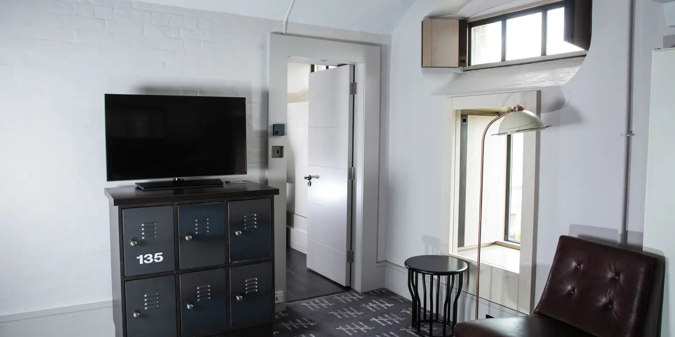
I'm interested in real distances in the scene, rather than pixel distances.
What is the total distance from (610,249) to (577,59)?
1149mm

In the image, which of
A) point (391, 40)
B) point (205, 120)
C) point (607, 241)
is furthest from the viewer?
point (391, 40)

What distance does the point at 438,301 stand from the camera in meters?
3.83

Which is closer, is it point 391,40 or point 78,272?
point 78,272

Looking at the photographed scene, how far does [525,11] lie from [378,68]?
1407 millimetres

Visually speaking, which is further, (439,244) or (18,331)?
(439,244)

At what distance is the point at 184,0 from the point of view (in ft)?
11.3

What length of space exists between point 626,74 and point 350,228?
2.54 metres

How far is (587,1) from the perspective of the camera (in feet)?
9.45

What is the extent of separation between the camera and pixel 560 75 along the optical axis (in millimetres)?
3053

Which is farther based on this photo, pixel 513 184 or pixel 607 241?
pixel 513 184

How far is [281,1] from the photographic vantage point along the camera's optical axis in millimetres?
3723

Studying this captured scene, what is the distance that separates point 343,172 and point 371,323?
4.49ft

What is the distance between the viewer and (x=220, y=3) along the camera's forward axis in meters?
3.57

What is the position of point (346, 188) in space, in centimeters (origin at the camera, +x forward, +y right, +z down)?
(443, 8, 18)

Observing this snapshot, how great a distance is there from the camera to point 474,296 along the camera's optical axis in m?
3.64

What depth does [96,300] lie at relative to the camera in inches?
131

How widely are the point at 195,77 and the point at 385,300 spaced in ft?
7.83

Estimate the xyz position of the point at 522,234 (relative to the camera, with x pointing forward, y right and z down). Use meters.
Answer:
(3.23, 1.21, 0.43)

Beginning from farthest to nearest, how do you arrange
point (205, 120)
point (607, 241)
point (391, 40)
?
point (391, 40) > point (205, 120) > point (607, 241)

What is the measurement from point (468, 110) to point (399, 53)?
0.92 m

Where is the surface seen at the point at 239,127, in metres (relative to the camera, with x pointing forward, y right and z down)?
(3.54, -0.71, -0.30)

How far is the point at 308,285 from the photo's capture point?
4594mm
